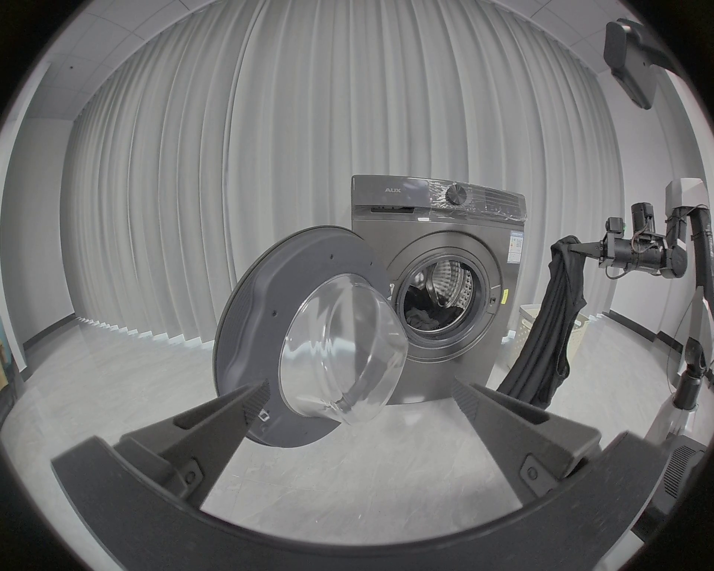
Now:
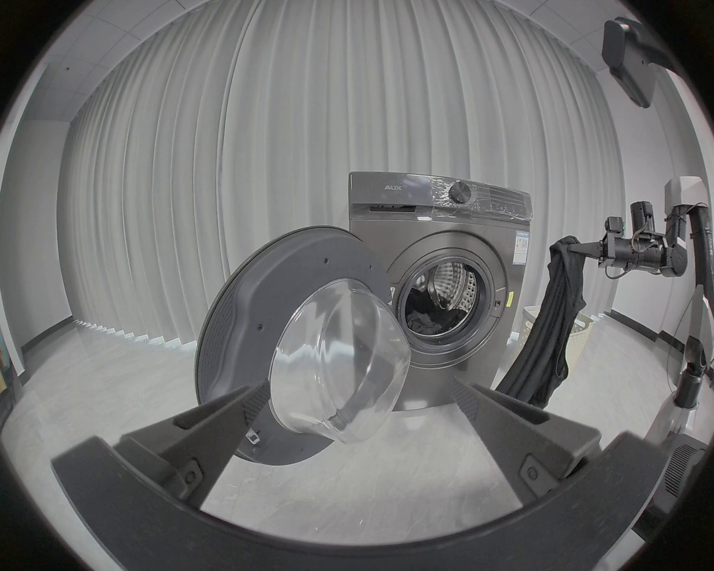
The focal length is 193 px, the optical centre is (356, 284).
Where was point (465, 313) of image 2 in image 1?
[462, 310]
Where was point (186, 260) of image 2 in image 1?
[191, 258]
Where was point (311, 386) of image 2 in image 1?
[317, 368]
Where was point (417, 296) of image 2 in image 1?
[416, 294]
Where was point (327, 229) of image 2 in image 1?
[333, 228]
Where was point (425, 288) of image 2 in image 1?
[424, 286]
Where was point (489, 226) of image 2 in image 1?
[484, 226]
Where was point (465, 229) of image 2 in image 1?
[461, 229]
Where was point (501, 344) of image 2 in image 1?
[497, 340]
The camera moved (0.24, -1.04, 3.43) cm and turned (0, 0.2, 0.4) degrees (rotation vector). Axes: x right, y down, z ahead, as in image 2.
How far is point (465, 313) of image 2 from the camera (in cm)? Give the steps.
Same point in image 1: (462, 310)
Lens distortion: too large to triangulate
Depth ≈ 69.8 cm
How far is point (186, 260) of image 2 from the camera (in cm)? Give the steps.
Same point in image 1: (191, 258)
Lens distortion: too large to triangulate
Depth ≈ 88.9 cm
